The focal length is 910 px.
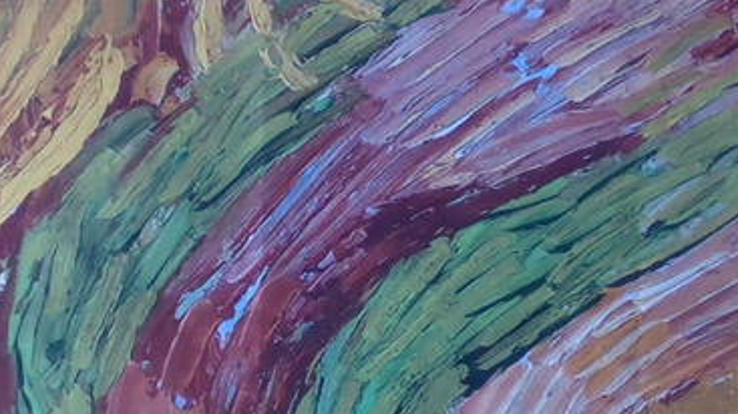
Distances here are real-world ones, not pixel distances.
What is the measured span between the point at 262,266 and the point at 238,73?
9.0 cm

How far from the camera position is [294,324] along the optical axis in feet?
1.37

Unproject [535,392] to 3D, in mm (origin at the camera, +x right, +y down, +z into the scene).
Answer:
(77, 86, 416)

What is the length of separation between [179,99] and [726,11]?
0.26 metres

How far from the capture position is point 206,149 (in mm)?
421

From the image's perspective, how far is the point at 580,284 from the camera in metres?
0.42

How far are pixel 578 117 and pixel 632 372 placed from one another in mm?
121

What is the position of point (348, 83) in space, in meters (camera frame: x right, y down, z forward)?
(-0.009, -0.057, 0.422)

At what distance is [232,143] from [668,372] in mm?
228

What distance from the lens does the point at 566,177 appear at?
421mm

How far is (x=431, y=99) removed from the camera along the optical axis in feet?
1.39

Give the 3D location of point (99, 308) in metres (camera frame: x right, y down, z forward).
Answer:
(-0.124, 0.047, 0.416)

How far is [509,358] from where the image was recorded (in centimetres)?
41.7

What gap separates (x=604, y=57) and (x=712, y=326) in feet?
0.44

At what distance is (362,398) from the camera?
0.42 m

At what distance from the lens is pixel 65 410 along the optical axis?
0.41 meters

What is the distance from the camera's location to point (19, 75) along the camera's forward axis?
0.42 meters
